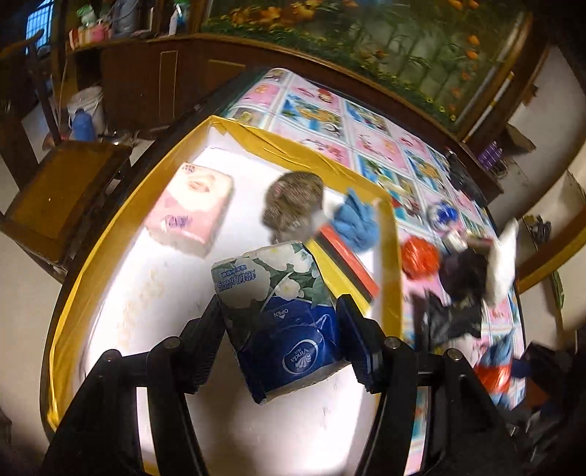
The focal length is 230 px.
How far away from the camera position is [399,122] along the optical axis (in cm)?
59.7

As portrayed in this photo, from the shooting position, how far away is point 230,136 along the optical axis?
226 mm

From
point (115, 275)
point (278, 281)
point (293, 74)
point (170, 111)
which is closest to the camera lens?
point (278, 281)

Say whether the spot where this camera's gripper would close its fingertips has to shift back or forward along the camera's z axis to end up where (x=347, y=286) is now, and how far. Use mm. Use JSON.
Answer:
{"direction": "forward", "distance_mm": 48}

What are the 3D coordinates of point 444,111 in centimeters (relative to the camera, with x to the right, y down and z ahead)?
(108.2, -86.3, 103.0)

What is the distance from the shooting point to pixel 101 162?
49.9 cm

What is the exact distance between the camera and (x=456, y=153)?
3.777 feet

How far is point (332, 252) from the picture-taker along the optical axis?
184 millimetres

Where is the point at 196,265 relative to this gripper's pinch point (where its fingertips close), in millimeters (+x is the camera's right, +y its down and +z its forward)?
(-66, -16, 35)

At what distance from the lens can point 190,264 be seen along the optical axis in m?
0.165

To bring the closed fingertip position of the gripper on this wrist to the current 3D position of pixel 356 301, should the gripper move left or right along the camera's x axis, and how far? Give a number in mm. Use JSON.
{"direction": "right", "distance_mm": 62}

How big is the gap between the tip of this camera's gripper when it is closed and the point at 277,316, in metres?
0.039

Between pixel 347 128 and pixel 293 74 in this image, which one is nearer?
pixel 347 128

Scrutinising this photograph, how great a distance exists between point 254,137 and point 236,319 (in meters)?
0.197

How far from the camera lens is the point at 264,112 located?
12.76 inches

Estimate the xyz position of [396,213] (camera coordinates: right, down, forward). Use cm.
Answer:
(16.7, -4.0, 29.9)

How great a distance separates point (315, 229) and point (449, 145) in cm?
160.3

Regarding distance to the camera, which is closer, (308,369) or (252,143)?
(308,369)

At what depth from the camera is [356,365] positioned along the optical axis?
2.98 inches

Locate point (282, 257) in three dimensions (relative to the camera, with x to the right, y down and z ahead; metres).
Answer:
(0.000, 0.008, 0.109)

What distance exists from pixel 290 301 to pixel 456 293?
28.2cm

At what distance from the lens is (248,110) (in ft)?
1.035

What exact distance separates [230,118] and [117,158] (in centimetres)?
50.0

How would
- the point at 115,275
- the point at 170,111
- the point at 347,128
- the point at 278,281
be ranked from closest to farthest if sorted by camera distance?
the point at 278,281
the point at 115,275
the point at 347,128
the point at 170,111

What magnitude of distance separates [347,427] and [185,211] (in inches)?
8.68

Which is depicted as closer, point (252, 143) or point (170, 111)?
point (252, 143)

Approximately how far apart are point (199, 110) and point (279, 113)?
0.135m
